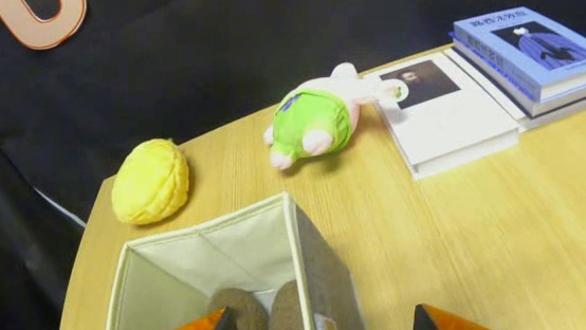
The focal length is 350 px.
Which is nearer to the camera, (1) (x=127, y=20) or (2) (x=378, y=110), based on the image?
(2) (x=378, y=110)

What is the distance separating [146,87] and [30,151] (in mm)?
487

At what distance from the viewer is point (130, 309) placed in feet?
0.867

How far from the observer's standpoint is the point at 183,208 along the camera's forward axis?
591 mm

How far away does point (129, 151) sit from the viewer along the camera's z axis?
0.881m

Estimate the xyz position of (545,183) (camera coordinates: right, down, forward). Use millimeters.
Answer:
(304, 24, 340)

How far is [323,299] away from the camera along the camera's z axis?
0.226m

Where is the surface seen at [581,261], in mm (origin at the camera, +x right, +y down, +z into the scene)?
(299, 116, 256)

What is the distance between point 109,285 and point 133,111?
0.478m

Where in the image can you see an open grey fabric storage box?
[342, 286]

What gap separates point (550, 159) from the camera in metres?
0.357

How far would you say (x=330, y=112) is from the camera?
0.453 meters

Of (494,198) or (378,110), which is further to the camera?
(378,110)

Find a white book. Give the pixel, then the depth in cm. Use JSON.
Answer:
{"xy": [447, 111], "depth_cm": 45.2}

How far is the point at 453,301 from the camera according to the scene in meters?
0.301

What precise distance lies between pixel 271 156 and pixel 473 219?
302 millimetres

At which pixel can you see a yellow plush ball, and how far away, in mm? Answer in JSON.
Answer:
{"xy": [151, 180], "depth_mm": 540}

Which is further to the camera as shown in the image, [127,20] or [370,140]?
[127,20]

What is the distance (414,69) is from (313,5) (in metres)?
0.264

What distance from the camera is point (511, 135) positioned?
389 mm
